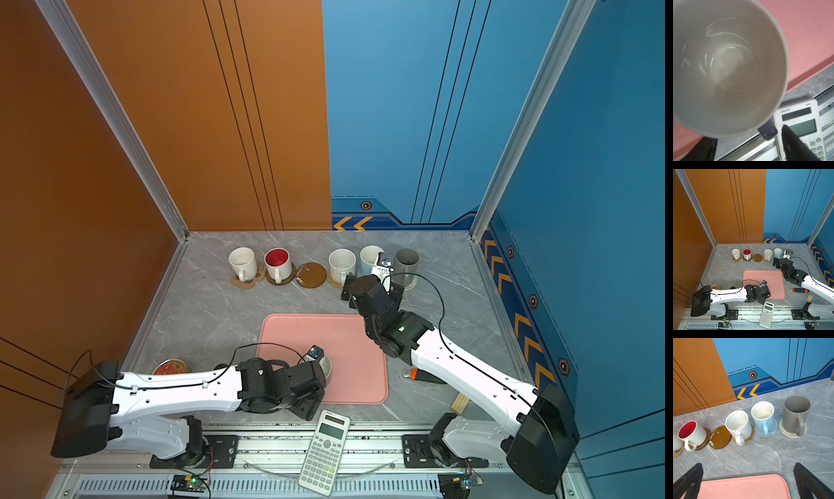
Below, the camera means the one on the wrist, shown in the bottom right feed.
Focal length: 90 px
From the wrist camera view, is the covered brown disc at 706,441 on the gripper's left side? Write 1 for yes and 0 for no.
1
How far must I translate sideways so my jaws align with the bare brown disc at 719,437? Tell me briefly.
About 13.3cm to the left, I think.
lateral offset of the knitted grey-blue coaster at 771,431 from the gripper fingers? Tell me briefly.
9.7cm to the right, approximately.
